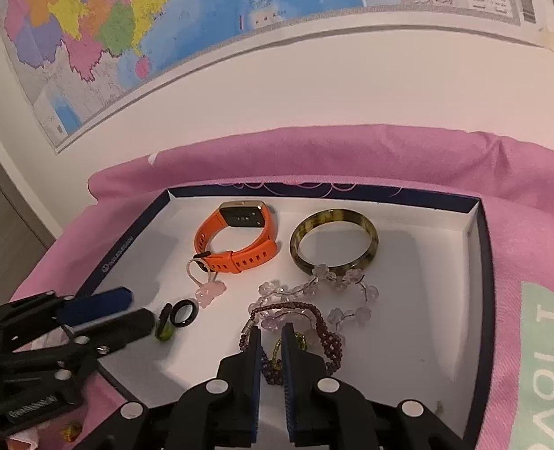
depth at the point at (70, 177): 25 inches
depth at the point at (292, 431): 2 inches
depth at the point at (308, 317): 6 inches
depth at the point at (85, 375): 4 inches
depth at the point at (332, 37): 8 inches
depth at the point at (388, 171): 9 inches
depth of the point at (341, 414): 2 inches
